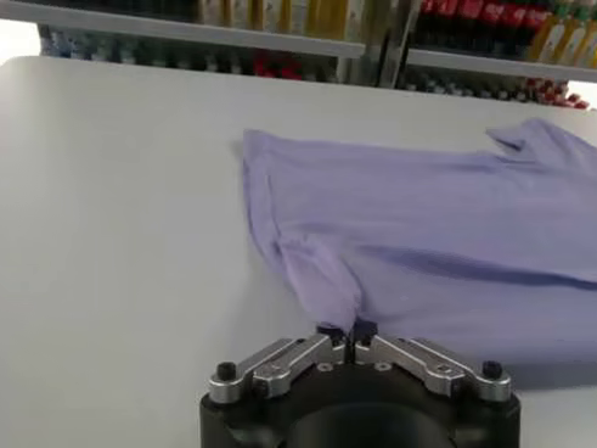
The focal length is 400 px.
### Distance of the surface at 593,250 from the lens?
~34.8 cm.

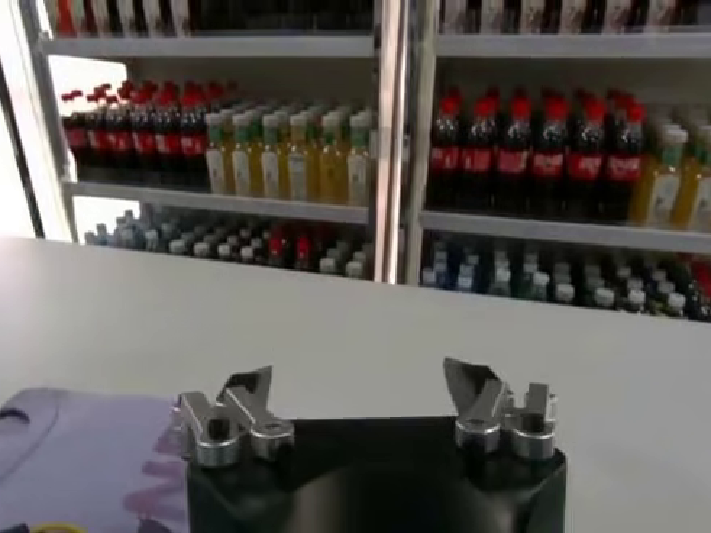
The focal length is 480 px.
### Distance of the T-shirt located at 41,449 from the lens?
~33.5 cm.

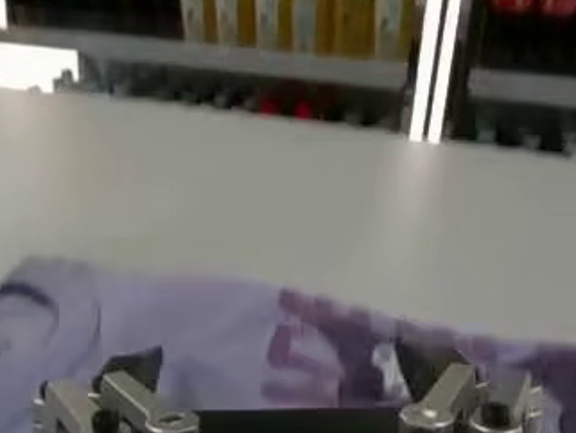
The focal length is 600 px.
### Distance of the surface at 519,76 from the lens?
~97.1 cm.

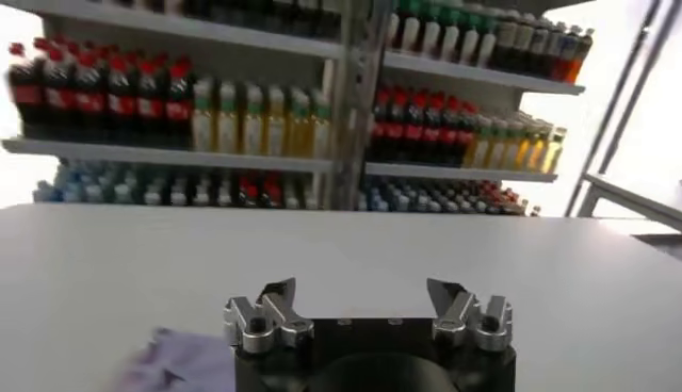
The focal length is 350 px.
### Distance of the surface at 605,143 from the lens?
~236.4 cm.

